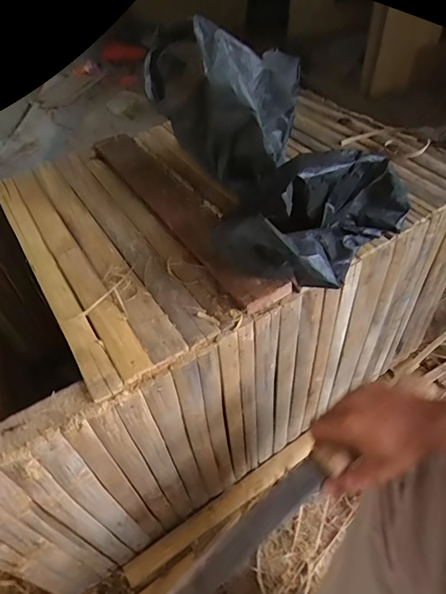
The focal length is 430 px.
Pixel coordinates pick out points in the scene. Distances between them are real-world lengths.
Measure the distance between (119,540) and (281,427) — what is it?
0.298 meters

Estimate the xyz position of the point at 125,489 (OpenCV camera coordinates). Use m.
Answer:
(-0.120, 0.238, 0.528)

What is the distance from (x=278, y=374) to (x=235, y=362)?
10.9cm

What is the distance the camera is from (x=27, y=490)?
41.7 cm

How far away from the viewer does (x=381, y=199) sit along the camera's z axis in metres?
0.472

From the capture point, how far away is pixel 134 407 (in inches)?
16.84

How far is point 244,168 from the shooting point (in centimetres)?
53.7

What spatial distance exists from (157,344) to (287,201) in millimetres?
192

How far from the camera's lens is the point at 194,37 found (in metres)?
0.422

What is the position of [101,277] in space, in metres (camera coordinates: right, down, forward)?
(-0.148, -0.024, 0.517)

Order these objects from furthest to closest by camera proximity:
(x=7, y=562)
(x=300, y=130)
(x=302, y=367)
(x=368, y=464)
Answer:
(x=300, y=130), (x=302, y=367), (x=7, y=562), (x=368, y=464)

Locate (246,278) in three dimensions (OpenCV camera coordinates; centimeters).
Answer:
(2.6, -2.1, 47.5)

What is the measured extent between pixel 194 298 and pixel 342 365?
1.065 feet

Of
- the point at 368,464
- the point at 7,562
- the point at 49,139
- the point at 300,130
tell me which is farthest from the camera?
the point at 49,139

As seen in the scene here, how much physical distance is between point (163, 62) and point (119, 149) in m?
0.255

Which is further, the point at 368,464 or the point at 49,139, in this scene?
the point at 49,139

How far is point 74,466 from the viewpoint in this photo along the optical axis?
0.435m

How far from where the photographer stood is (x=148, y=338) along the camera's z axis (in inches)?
17.61

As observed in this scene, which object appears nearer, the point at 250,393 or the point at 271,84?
the point at 271,84

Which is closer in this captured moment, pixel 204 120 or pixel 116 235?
pixel 204 120

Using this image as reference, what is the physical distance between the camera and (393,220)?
1.620 feet

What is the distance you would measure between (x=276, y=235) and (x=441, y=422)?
0.798 ft

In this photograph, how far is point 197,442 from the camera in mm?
561
